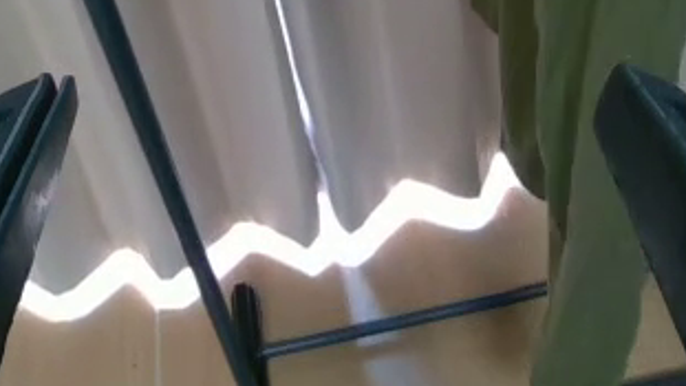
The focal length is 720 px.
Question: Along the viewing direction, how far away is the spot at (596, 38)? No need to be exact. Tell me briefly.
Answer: Roughly 43 cm.

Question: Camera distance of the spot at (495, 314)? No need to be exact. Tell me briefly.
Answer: Approximately 105 cm.

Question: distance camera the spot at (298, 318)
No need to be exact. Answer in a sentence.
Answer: I'd estimate 108 cm.

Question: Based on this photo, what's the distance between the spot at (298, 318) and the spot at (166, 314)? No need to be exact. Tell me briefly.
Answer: ~21 cm

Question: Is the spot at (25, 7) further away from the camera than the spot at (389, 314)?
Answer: no

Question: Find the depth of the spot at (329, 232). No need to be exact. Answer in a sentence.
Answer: The depth is 110 cm.

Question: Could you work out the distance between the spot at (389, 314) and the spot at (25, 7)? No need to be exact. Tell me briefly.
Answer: ~64 cm

